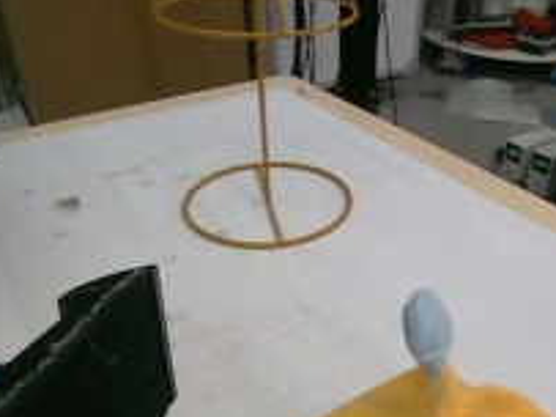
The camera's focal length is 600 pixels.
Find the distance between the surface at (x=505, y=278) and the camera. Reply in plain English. I'd estimate 46.0 centimetres.
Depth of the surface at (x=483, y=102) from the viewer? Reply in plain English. Somewhere near 257.5 centimetres.
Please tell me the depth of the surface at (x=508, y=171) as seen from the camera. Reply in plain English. 191.2 centimetres, roughly.
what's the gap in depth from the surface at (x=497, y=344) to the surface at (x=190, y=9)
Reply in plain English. Estimated 175.6 centimetres.
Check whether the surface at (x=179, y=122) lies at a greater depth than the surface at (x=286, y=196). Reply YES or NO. YES
